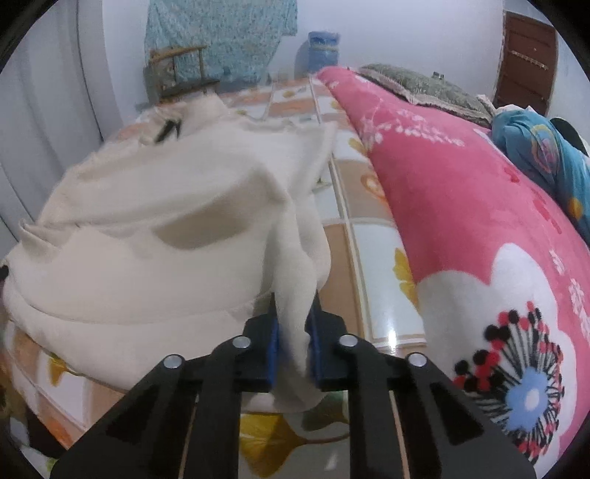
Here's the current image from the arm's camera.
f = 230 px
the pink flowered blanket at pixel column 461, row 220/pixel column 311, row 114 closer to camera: The pink flowered blanket at pixel column 461, row 220
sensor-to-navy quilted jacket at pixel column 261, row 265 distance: No navy quilted jacket in view
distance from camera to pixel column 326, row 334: 8 cm
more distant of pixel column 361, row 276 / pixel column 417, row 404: Pixel column 361, row 276
